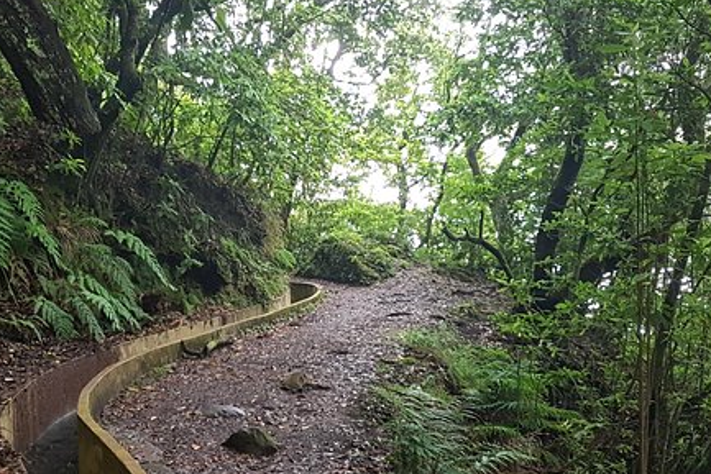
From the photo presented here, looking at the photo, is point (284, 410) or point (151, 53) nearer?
point (284, 410)

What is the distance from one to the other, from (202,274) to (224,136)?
240 cm

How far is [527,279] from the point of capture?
7.82 m

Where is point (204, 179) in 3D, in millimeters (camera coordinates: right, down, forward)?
(-2692, -1027, 10994)

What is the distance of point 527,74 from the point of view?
7847 mm

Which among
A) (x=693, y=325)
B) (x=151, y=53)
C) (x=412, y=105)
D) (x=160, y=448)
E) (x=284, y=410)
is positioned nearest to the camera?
(x=693, y=325)

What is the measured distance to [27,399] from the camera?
4.99 meters

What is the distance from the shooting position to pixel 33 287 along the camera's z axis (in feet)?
21.2

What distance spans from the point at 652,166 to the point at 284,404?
410cm

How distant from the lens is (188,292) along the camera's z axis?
29.2 feet

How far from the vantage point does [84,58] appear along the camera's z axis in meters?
7.00

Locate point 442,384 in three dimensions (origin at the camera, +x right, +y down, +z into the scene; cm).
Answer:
(103, 176, 762)

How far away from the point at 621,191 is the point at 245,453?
371 cm

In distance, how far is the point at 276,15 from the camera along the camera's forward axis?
1116 centimetres

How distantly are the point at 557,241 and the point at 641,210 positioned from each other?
5.39m

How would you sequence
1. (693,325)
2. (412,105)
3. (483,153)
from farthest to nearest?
(412,105), (483,153), (693,325)

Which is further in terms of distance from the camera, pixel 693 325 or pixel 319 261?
pixel 319 261

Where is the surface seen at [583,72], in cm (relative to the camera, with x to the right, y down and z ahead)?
(273, -198, 759)

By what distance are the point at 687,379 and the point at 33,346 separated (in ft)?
18.4

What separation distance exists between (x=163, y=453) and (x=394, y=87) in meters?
15.4

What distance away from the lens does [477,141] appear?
8940 millimetres

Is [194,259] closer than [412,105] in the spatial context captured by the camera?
Yes

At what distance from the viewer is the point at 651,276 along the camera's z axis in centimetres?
361
